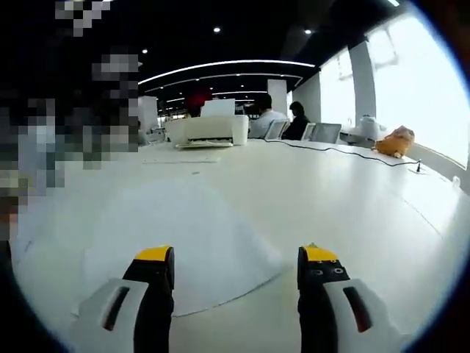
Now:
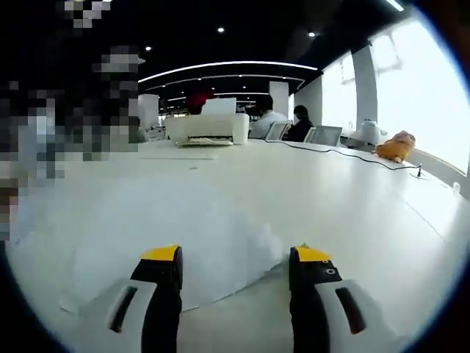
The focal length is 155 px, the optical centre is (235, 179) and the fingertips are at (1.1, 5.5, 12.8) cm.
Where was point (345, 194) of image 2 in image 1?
[344, 191]
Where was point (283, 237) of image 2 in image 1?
[281, 241]
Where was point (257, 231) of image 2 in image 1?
[256, 235]
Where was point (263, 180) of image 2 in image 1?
[263, 182]
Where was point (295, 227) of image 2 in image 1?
[294, 230]
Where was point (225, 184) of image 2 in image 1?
[227, 187]
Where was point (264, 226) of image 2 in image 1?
[263, 230]
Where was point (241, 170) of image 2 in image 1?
[241, 172]
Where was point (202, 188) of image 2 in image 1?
[204, 193]
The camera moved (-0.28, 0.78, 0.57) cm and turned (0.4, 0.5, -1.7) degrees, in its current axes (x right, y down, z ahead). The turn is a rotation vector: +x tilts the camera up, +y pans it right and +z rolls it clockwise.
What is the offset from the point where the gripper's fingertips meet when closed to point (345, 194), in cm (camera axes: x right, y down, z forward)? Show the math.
Match in image 1: (344, 191)
Lens distortion: too large to triangulate
Depth by eye ≈ 22.2 cm
Right of the camera ≈ 19.4 cm
Down from the camera ≈ 2.7 cm
From the fingertips = (right, down, depth) − fingertips = (19.4, 2.7, 22.2) − (1.1, 5.5, 12.8) = (18.3, -2.8, 9.4) cm
Between the fingers? no
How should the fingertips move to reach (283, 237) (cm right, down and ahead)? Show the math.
Match in image 1: (281, 241)
Lens distortion: small
Without the rotation = (281, 241) rotated by (-0.4, -0.5, 1.7) degrees = (278, 243)
Shift in y = 243 − 237 = 6 px, too small to triangulate
Depth by eye ≈ 13.8 cm
Right of the camera ≈ 4.6 cm
Down from the camera ≈ 5.7 cm
From the fingertips = (right, down, depth) − fingertips = (4.6, 5.7, 13.8) − (1.1, 5.5, 12.8) = (3.5, 0.2, 1.0) cm
Between the fingers? maybe
